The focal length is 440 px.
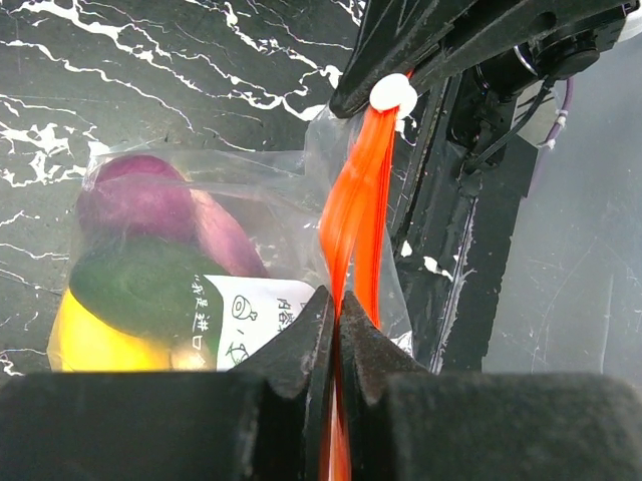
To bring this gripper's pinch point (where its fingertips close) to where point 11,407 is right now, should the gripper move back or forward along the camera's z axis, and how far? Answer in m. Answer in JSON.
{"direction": "back", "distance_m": 0.115}

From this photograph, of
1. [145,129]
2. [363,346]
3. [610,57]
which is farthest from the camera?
[610,57]

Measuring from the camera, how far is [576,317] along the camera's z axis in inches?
18.14

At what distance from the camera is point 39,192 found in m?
0.305

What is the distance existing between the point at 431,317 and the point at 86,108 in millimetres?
329

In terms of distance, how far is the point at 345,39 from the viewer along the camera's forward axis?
0.411 m

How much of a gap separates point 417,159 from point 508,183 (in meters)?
0.111

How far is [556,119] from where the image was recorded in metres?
0.492

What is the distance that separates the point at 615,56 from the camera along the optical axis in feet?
1.817

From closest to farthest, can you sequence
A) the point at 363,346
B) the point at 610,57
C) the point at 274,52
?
1. the point at 363,346
2. the point at 274,52
3. the point at 610,57

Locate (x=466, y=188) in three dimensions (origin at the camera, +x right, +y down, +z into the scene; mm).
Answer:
(148, -52, 433)

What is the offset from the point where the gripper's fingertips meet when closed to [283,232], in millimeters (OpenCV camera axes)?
(-33, -26, 177)

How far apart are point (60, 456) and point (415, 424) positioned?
2.5 cm

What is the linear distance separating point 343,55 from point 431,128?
0.111 meters

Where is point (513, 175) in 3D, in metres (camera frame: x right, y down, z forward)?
(0.207, -0.070, 0.456)

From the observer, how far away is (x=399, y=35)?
16.3cm

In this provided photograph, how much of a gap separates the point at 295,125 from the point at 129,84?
0.132 m

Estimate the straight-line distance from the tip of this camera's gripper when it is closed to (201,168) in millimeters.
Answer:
232

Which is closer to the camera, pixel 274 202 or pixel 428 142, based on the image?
pixel 274 202

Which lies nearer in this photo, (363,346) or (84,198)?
(363,346)

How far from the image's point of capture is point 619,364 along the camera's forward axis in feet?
1.557

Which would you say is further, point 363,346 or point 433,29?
point 433,29

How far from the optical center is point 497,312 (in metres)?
0.423

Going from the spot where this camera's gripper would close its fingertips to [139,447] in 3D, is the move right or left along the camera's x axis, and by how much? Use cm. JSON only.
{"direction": "left", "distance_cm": 1.8}

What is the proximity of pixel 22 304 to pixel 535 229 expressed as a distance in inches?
18.20

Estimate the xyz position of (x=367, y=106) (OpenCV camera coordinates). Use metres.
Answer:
(0.019, -0.053, 0.172)

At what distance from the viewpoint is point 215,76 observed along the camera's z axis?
0.361m
